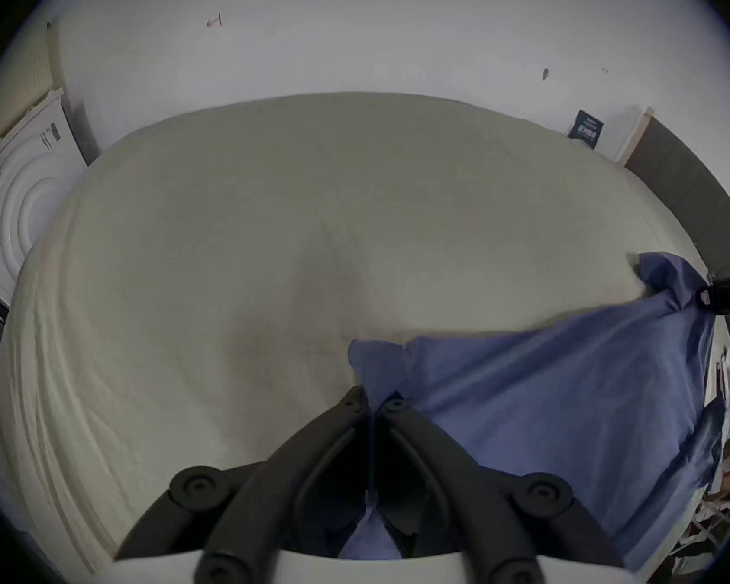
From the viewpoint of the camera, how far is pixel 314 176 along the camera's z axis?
255mm

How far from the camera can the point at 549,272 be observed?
20.1 centimetres

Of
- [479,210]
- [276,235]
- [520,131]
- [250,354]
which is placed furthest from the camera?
[520,131]

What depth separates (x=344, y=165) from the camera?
270mm

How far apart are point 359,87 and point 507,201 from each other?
0.564 metres

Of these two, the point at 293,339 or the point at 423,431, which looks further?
the point at 293,339

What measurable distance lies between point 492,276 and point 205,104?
2.821 ft

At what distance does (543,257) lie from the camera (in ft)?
0.690

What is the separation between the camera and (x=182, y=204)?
0.752 feet

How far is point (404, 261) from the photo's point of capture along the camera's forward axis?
19.6 cm

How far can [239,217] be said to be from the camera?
0.216m

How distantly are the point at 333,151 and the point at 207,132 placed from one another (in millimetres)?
316

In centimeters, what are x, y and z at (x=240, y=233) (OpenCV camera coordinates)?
(-11.6, -5.3, 20.5)

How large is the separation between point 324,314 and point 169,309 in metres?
0.135

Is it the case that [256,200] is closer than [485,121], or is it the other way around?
[256,200]

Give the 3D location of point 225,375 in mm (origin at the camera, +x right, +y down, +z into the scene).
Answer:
(-94, 56, 142)

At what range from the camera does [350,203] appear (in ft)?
0.754

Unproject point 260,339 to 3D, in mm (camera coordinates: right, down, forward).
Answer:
(-71, 32, 157)

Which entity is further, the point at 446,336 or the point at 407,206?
the point at 407,206

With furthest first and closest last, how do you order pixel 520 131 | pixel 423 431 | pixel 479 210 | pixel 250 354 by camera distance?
pixel 520 131, pixel 479 210, pixel 250 354, pixel 423 431

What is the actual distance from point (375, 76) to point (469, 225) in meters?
0.594

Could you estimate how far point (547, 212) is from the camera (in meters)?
0.254

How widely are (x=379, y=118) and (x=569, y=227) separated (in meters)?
0.363
